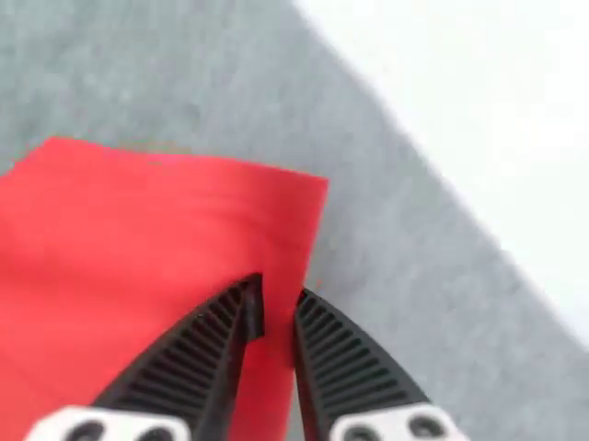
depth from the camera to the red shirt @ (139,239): 166 mm
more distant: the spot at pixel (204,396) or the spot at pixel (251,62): the spot at pixel (251,62)
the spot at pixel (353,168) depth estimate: 252 mm
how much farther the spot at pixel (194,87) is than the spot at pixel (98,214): 38 mm
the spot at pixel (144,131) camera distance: 186 mm
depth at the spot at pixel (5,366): 146 mm
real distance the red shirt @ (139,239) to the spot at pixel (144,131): 52 mm
